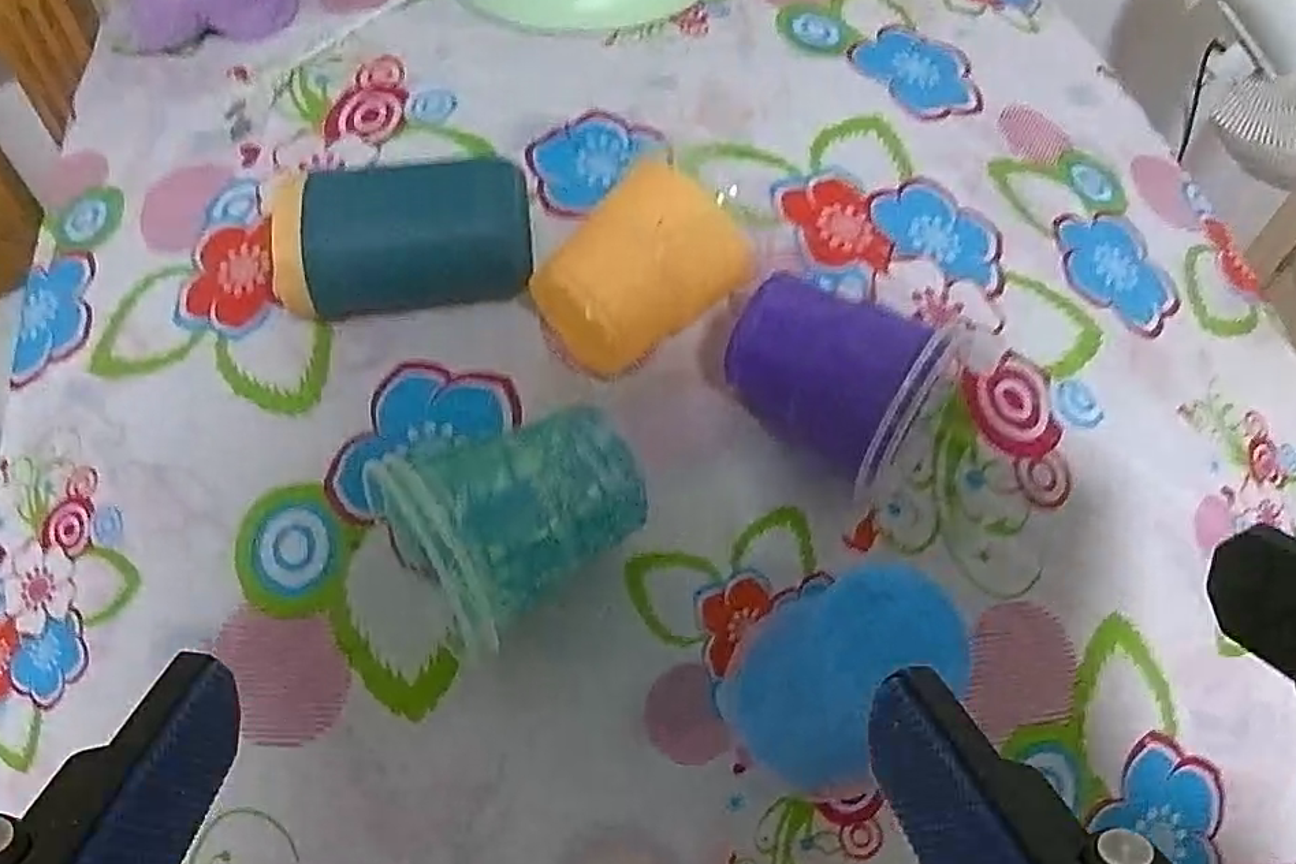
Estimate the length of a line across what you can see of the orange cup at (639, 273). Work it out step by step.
Actual size ≈ 6.0 cm
Edges: (591, 212), (684, 330)
Size in pixels = √((684 - 591)² + (330 - 212)²) = 150 px
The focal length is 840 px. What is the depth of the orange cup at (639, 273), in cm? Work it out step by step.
Distance = focal length × actual size / size in pixels = 840 × 6.0 / 150 = 33.6 cm
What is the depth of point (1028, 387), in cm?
34.9
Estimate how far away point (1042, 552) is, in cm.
31.3
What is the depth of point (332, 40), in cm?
48.4
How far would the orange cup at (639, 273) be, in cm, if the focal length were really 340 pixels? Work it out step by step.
Distance = focal length × actual size / size in pixels = 340 × 6.0 / 150 = 13.6 cm
